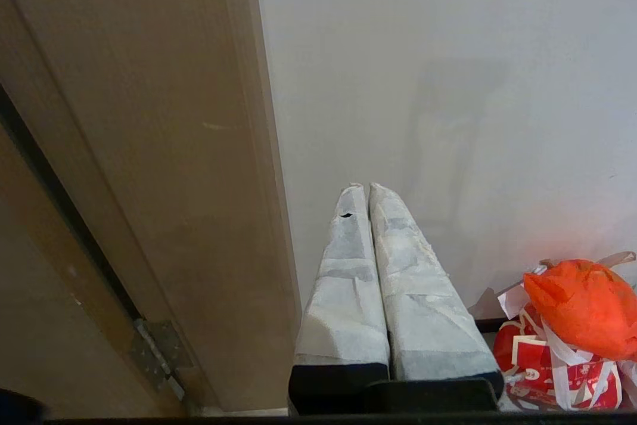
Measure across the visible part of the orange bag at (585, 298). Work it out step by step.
Actual size ≈ 19.0 cm
Edges: (576, 259), (598, 355)
Apparent size = √((598 − 576)² + (355 − 259)²) = 98 px
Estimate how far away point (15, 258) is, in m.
0.445
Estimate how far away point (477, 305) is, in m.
0.926
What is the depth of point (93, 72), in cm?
36.5
